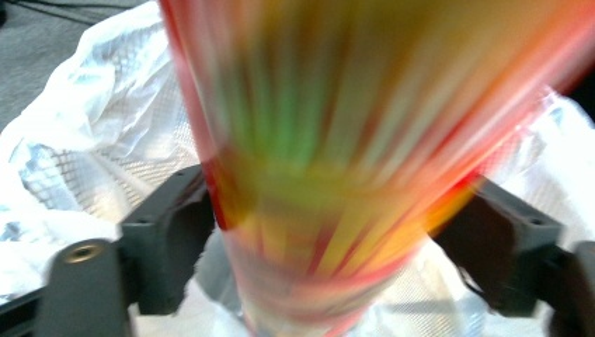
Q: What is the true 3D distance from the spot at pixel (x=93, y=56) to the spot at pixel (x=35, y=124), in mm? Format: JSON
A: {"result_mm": 33}
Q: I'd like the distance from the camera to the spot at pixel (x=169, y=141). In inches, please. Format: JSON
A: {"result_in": 6.9}
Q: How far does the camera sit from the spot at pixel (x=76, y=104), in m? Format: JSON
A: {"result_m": 0.110}
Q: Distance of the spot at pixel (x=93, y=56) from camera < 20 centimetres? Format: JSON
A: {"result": true}
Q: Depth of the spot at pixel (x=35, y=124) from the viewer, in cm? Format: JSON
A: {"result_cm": 10.1}
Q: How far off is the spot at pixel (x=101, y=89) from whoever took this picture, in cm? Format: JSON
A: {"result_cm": 11.9}
